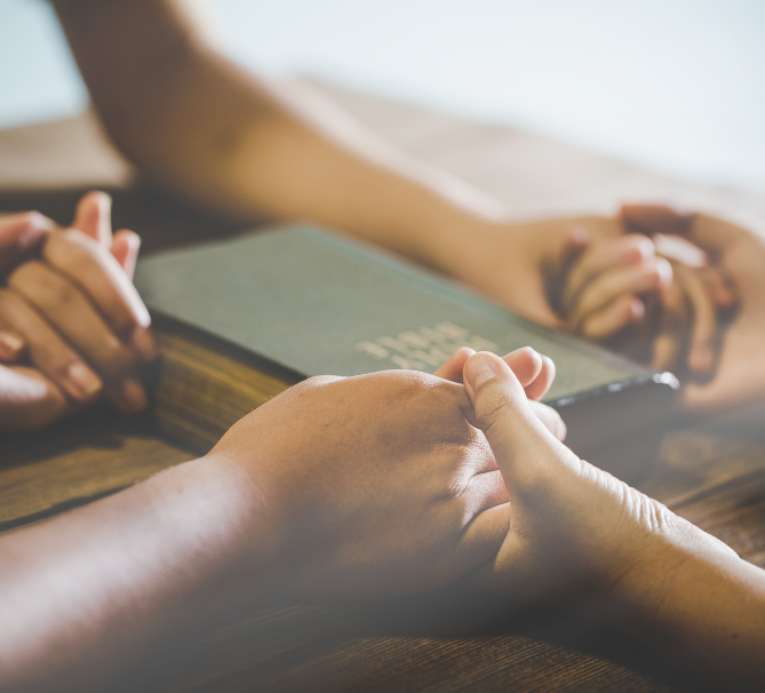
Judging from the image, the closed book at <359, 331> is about 22 centimeters long.
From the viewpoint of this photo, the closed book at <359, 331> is 43 centimeters away.
